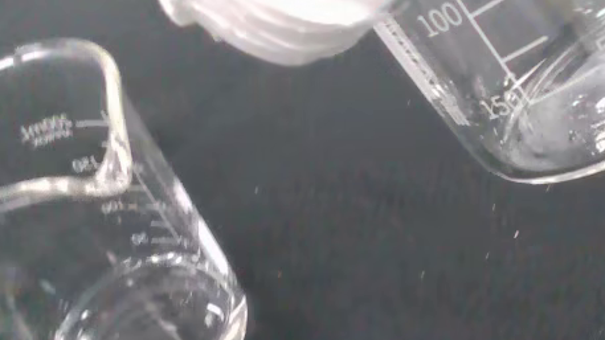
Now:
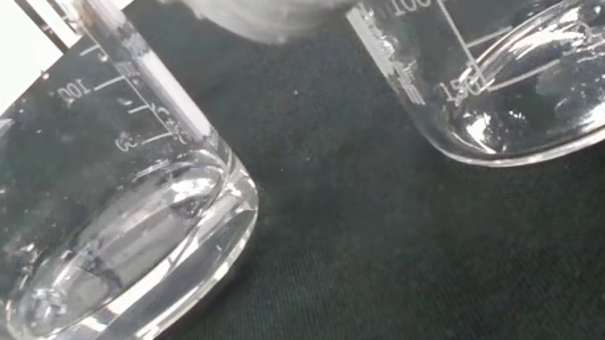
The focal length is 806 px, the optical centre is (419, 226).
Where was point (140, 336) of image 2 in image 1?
out of view
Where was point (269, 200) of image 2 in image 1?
[255, 302]
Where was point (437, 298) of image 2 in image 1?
out of view
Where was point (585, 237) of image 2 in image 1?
out of view
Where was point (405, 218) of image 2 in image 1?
out of view
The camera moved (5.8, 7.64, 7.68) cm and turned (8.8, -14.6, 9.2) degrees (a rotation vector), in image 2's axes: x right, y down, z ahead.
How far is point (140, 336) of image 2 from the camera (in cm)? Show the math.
Same point in image 1: out of view, so can't triangulate
Depth by eye ≈ 16.8 cm
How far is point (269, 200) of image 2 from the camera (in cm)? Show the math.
Same point in image 1: (255, 302)
Lens distortion: small
Corrected for the turn = (255, 302) rotated by (-8.8, 14.6, -9.2) degrees = (485, 437)
Disparity in y = 437 − 200 = 237 px
Pixels from centre = 437 − 226 = 211 px
Depth = (focal length × move down − pixels from centre × move ahead) / disparity = (806 × 7.64 − 211 × 7.68) / 237 = (6157.84 − 1620.48) / 237 = 4537.36 / 237 = 19.1 cm
